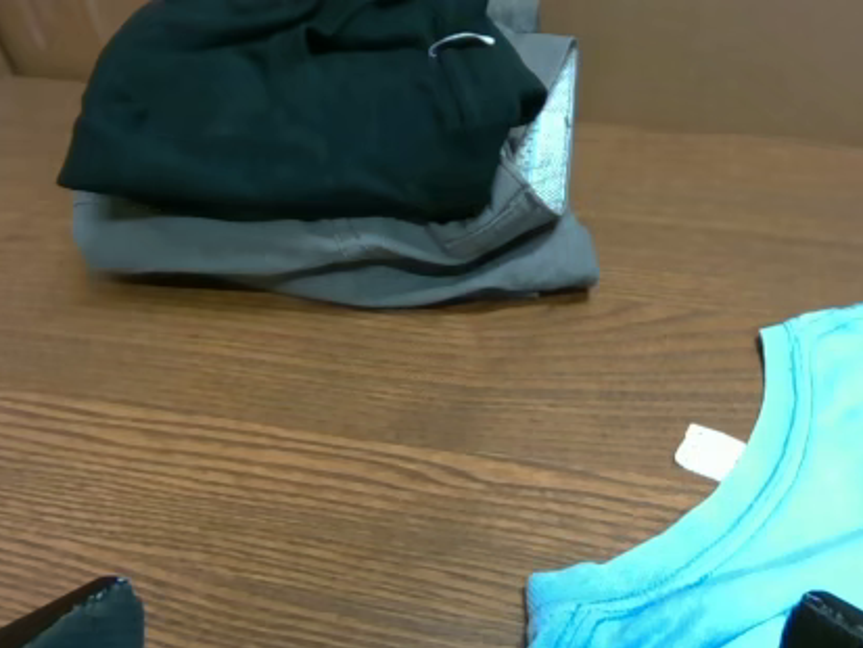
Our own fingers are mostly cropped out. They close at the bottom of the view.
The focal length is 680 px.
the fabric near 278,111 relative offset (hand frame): Left 91 mm, up 44 mm, forward 276 mm.
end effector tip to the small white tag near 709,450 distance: 212 mm.
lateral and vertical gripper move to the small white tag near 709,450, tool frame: Right 101 mm, down 79 mm.
